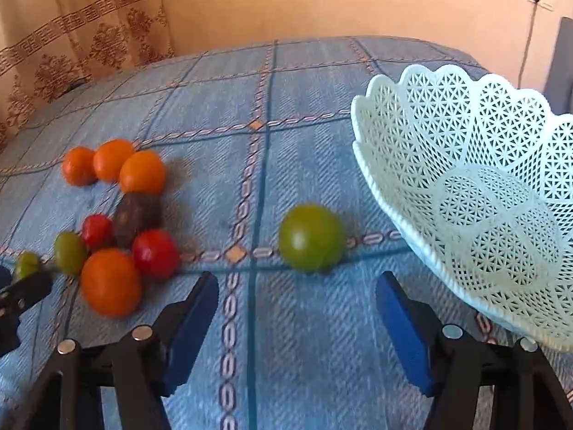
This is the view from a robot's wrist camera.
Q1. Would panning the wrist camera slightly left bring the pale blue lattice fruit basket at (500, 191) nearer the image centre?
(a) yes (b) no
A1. b

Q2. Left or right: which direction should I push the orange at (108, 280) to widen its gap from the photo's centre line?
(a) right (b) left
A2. b

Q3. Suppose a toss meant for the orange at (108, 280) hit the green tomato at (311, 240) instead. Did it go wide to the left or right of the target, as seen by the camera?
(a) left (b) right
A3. b

